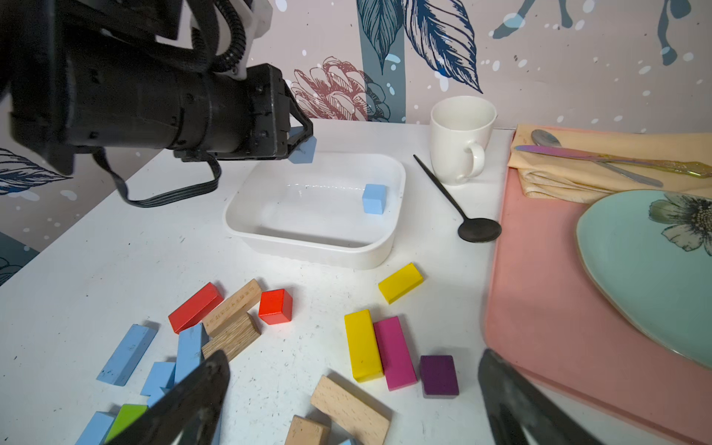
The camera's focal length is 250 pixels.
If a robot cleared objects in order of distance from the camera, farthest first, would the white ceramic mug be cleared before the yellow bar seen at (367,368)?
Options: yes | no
yes
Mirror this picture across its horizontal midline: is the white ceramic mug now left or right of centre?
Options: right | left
right
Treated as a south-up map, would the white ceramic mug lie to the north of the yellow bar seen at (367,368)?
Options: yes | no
no
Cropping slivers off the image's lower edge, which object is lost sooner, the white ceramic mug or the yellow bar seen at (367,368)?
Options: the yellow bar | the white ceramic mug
the yellow bar
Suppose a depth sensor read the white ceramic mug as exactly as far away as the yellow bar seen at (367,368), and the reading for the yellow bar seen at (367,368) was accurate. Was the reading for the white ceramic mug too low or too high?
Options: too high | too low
too low
